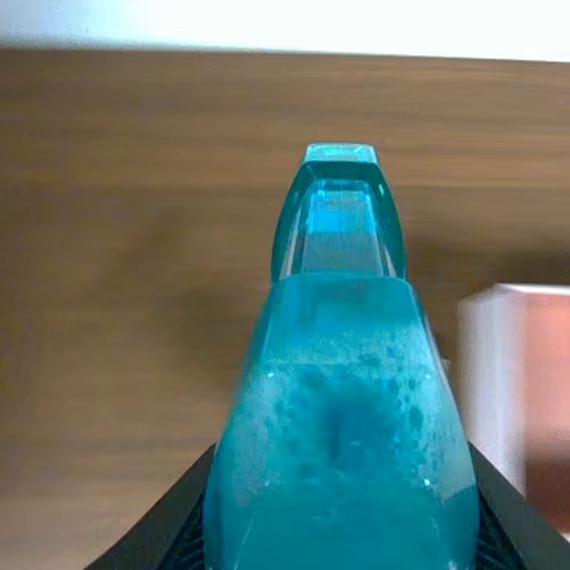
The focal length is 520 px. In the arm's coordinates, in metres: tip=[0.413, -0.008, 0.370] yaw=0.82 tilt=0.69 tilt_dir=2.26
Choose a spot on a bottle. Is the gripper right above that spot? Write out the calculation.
Bottle: pixel (341, 488)
Where the gripper would land: (341, 468)
Offset right in the image ≈ -0.004 m
Offset up in the image ≈ 0.001 m
Image right, in the arm's axes = (cos(yaw), sin(yaw)) = (cos(0.82), sin(0.82)) = (0.682, 0.731)
Image up, in the arm's axes = (-sin(yaw), cos(yaw)) = (-0.731, 0.682)
Move = offset right × image right + offset up × image up = -0.004 × (0.682, 0.731) + 0.001 × (-0.731, 0.682) = (-0.003, -0.002) m
New position = tip + move = (0.413, -0.008) + (-0.003, -0.002) = (0.410, -0.010) m
Distance to move = √((-0.003)² + (-0.002)²) = 0.004 m
Lined up (within 0.02 m)? 0.004 < 0.02, so yes
